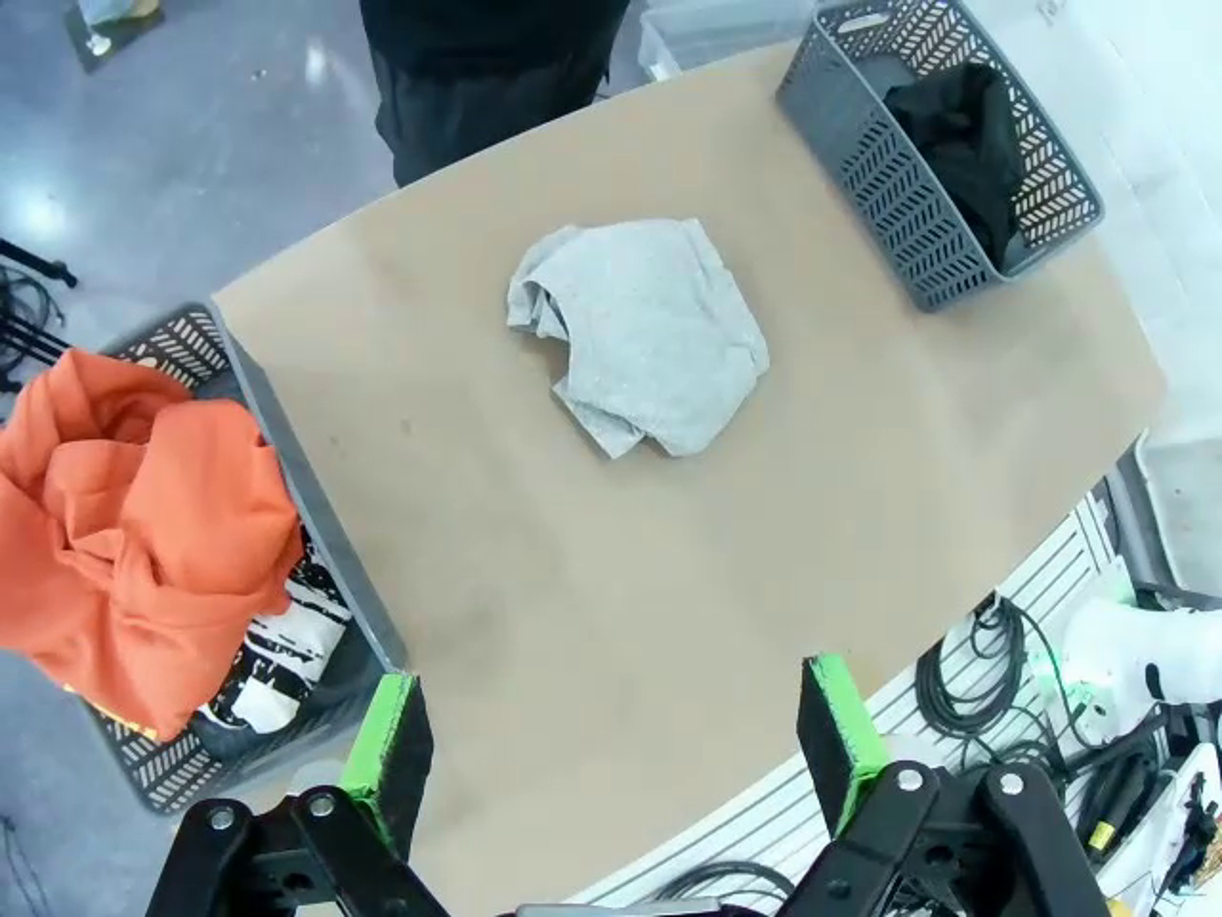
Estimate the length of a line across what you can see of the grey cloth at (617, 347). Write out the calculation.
Physical span ≈ 17.2 cm
Edge pixels: (554, 390), (728, 273)
Span in pixels = √((728 - 554)² + (390 - 273)²) = 210 px
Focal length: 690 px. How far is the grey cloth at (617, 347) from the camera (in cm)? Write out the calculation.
Depth = focal length · physical span / span in pixels = 690 · 17.2 / 210 = 56.5 cm
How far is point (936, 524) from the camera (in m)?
0.599
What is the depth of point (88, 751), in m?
1.173
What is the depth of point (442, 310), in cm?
54.6
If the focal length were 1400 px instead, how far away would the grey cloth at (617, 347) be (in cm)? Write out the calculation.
Depth = focal length · physical span / span in pixels = 1400 · 17.2 / 210 = 114.7 cm
